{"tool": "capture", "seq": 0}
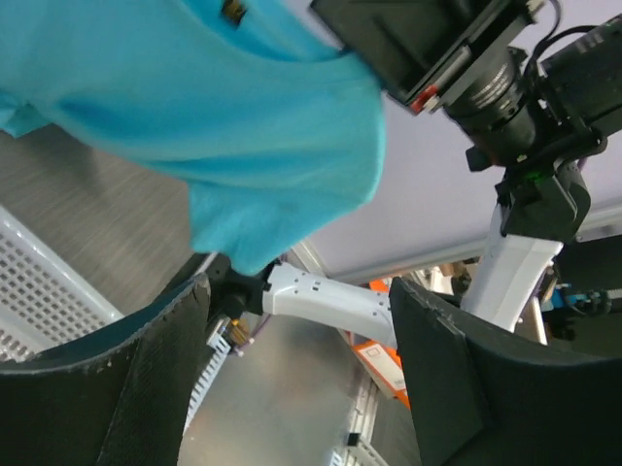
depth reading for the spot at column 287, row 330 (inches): 30
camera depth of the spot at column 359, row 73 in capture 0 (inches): 10
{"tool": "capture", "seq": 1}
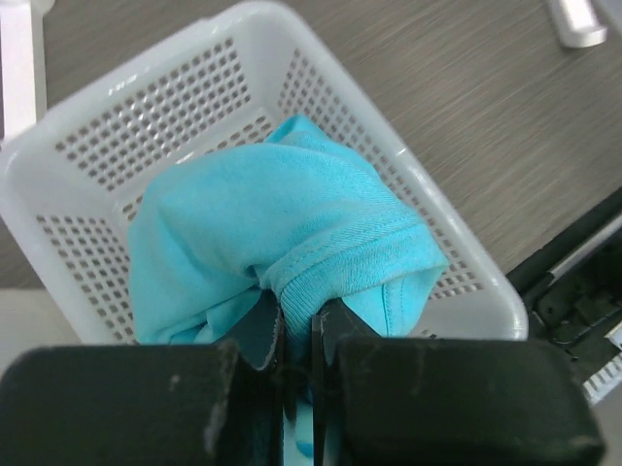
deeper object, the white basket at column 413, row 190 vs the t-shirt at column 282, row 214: white basket
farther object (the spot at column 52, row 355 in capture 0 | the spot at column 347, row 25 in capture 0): spot at column 347, row 25 in capture 0
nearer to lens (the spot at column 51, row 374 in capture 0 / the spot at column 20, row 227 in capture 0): spot at column 51, row 374 in capture 0
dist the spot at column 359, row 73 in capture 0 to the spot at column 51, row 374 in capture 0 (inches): 10
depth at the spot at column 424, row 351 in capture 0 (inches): 4
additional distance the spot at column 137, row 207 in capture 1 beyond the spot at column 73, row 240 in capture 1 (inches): 3
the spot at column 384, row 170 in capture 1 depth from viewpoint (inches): 12
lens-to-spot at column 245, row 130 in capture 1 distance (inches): 15
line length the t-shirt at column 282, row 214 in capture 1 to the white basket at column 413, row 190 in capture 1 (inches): 8
